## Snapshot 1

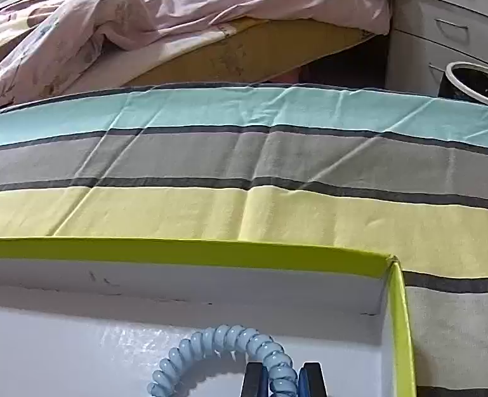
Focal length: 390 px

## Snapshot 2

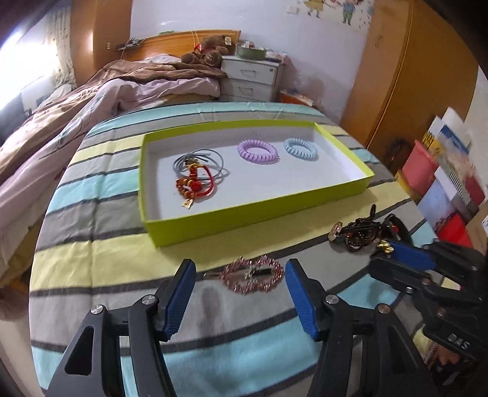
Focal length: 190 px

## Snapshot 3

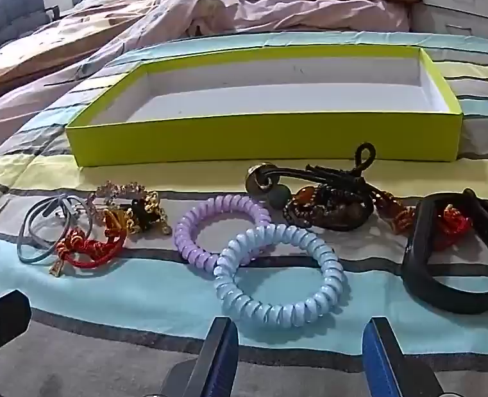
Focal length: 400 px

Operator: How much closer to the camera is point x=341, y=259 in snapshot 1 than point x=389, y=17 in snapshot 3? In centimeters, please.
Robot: 102.1 centimeters
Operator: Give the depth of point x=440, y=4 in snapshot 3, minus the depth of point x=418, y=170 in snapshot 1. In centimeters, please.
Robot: 91.9 centimeters
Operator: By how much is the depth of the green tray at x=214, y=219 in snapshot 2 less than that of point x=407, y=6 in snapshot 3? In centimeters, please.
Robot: 106.1 centimeters
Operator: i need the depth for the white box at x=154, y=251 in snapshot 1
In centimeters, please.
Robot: 14.1 centimeters
